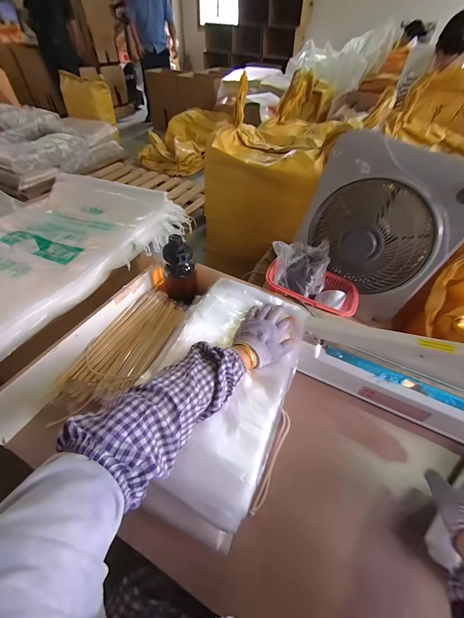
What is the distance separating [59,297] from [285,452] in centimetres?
56.8

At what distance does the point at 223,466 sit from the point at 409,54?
2.948m

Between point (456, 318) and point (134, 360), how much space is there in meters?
0.703

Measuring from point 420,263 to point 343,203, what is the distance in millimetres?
221

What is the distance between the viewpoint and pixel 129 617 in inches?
14.02

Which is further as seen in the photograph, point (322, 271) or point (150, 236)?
point (150, 236)

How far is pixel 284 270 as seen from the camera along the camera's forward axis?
652 mm

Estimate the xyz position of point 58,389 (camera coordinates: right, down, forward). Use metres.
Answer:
(-0.344, 0.161, 0.498)

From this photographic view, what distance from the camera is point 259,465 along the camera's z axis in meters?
0.377

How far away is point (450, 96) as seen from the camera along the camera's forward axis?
0.831 m

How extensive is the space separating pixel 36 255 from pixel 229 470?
2.189ft

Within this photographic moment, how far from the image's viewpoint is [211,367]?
0.398m

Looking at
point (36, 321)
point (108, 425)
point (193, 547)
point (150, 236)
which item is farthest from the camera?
point (150, 236)

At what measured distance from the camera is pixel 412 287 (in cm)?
60.5

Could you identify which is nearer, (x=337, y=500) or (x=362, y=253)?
(x=337, y=500)

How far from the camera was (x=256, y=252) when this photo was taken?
101.4cm

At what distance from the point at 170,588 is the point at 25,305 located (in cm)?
53.7

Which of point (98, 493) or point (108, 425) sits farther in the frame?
point (108, 425)

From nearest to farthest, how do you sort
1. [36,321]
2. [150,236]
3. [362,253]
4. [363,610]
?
[363,610] → [36,321] → [362,253] → [150,236]

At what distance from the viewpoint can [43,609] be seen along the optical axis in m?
0.151

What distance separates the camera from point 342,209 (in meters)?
0.622

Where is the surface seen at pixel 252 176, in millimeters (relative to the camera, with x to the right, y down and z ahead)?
(69, -440, 846)

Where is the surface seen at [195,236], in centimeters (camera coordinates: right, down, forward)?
(-27.1, -53.0, 185.2)
